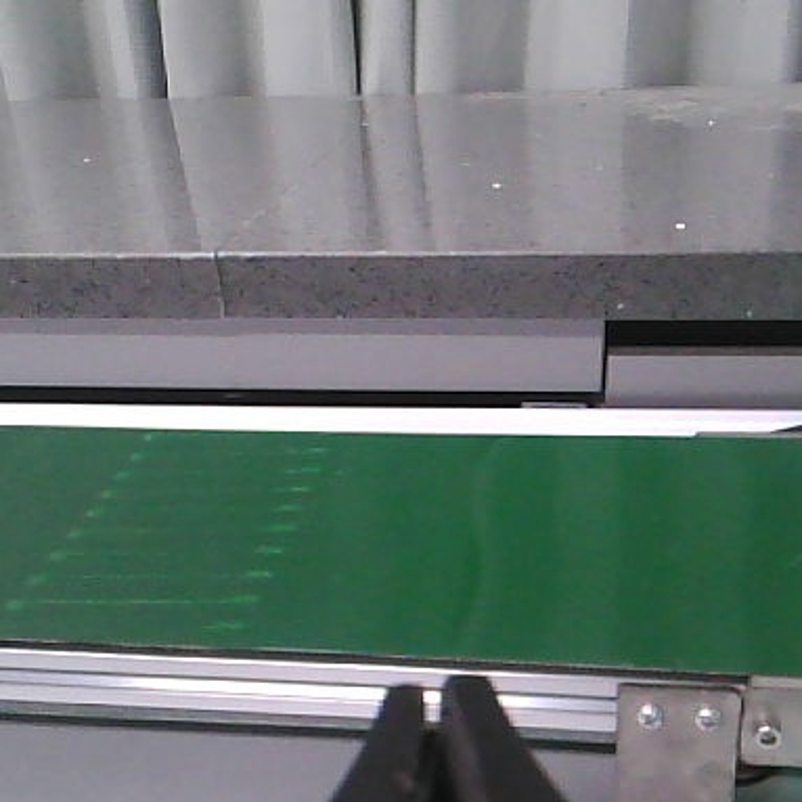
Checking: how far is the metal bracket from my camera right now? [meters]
0.294 m

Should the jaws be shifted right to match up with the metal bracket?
yes

